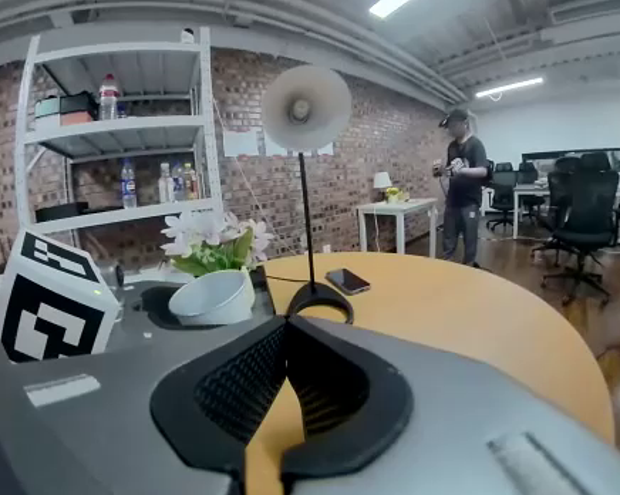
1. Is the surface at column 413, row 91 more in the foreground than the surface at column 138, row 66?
no
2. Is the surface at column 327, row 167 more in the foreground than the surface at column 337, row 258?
no
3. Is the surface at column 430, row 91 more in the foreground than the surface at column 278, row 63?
no
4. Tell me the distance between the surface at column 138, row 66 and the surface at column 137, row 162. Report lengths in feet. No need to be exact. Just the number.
2
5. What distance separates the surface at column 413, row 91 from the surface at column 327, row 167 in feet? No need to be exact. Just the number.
8
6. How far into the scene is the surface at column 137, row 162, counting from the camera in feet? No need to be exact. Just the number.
4
